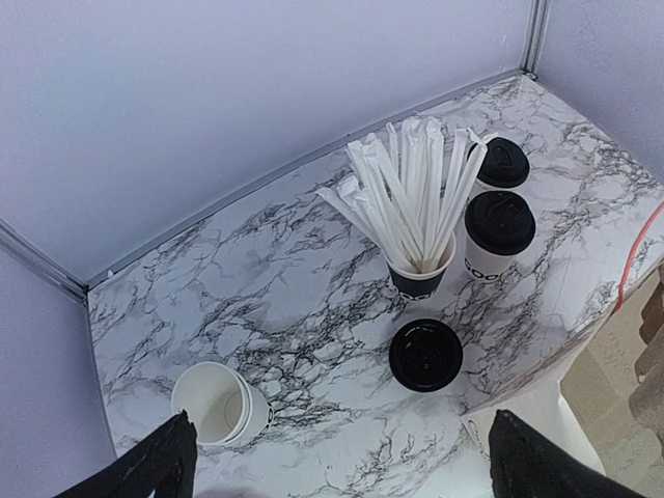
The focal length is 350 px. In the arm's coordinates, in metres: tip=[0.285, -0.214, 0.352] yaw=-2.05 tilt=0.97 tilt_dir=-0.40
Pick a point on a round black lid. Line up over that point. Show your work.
Round black lid: pixel (425, 350)
Where the gripper would land: (379, 442)
Offset right in the image ≈ 0.064 m
Offset up in the image ≈ 0.110 m
Image right, in the arm's axes = (cos(yaw), sin(yaw)) = (cos(-2.05), sin(-2.05)) = (-0.461, -0.887)
Image up, in the arm's axes = (-sin(yaw), cos(yaw)) = (0.887, -0.461)
Move = offset right · image right + offset up · image up = 0.064 · (-0.461, -0.887) + 0.110 · (0.887, -0.461) = (0.068, -0.107) m
New position = tip + move = (0.285, -0.214) + (0.068, -0.107) = (0.353, -0.321) m
Length of the move = √(0.068² + (-0.107)²) = 0.127 m
Lined up before the move (within 0.02 m)? 0.127 ≥ 0.02, so no
